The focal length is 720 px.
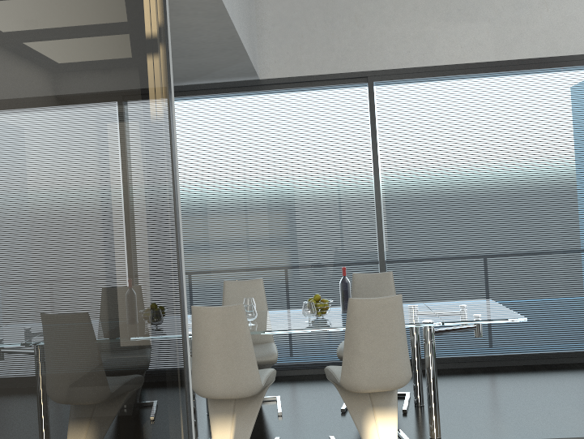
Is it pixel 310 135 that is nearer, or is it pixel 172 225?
pixel 172 225

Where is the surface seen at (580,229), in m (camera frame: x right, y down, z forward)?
(2.53, 0.08, 6.42)

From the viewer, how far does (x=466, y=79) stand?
21.2 ft

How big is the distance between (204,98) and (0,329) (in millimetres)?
5345

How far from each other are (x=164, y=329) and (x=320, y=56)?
13.8 ft

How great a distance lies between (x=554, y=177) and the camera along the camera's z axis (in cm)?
643

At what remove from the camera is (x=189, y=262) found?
6.57 meters

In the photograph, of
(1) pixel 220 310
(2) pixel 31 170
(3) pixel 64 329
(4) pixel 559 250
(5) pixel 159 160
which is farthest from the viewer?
(4) pixel 559 250

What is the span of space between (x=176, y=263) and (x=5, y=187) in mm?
1675

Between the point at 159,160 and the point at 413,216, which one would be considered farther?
the point at 413,216

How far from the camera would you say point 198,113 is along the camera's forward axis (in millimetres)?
6575

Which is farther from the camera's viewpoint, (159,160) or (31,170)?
(159,160)

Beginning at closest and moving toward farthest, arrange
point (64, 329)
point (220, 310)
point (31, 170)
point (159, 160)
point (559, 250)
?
point (31, 170) → point (64, 329) → point (159, 160) → point (220, 310) → point (559, 250)

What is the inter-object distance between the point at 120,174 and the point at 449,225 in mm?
4598

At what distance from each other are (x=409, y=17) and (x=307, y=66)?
3.30 ft

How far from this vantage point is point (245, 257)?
654cm

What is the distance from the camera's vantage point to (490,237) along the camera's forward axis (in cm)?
645

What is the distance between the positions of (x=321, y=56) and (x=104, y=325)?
4.84 m

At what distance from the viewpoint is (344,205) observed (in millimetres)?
6533

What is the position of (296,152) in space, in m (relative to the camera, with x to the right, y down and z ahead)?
(0.04, -0.61, 6.52)

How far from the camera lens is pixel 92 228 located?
2007mm

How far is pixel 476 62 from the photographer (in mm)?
6441

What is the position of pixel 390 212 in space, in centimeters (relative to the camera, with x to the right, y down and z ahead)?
(89, -7, 649)
